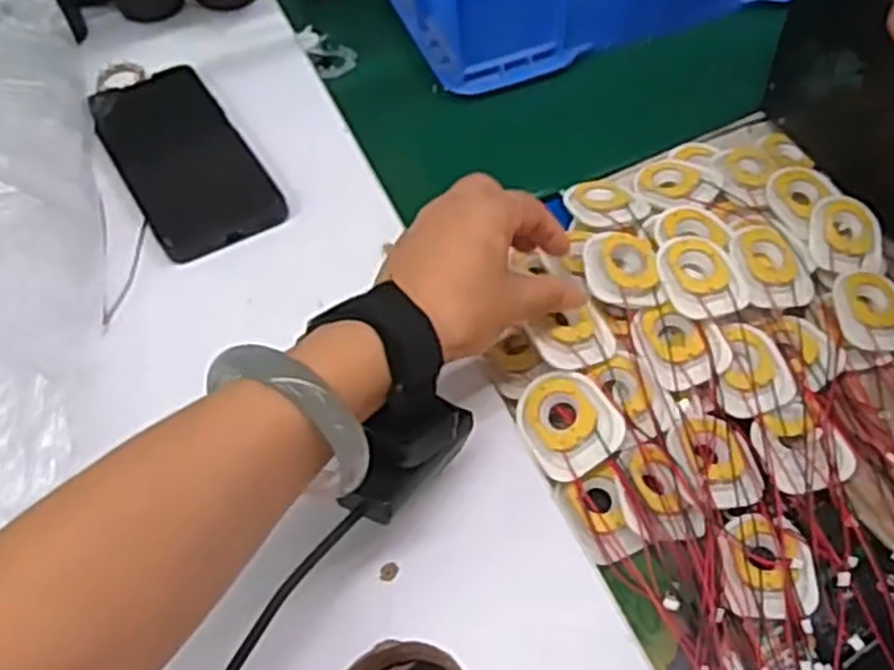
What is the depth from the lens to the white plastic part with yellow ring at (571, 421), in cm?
44.6
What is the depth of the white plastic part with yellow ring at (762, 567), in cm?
42.2
